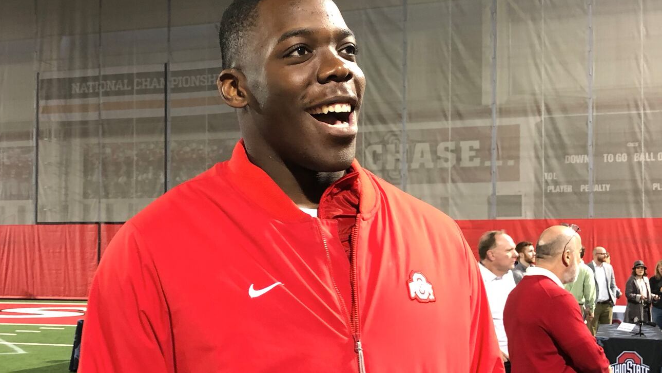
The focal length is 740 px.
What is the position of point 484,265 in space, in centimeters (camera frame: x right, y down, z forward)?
(130, 67, 630)

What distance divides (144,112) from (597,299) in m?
13.7

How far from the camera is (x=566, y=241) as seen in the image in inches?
157

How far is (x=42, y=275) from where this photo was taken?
21.2 meters

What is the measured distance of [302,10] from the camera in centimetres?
129

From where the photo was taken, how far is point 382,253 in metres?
1.29

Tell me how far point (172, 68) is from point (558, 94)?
1026 cm

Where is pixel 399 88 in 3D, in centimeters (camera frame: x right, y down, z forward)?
(173, -248, 1873)

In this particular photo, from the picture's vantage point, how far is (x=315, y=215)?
1.35 metres

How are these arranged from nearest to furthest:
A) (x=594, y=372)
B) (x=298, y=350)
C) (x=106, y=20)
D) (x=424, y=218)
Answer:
(x=298, y=350) → (x=424, y=218) → (x=594, y=372) → (x=106, y=20)

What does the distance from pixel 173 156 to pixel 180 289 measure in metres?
19.6

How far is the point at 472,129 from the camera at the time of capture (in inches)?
714

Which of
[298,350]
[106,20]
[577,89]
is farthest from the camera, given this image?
[106,20]

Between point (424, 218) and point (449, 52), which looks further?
point (449, 52)

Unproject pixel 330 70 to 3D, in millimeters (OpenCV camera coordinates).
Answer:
(-1, -198, 1264)

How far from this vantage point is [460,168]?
18240 mm

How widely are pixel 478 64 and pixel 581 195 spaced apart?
13.0 ft

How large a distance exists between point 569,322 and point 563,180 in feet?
47.2

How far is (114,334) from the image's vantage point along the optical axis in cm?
116

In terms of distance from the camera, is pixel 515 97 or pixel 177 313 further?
pixel 515 97

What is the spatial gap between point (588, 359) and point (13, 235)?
2048cm

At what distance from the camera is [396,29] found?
1901 centimetres

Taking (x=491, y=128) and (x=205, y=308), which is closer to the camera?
(x=205, y=308)
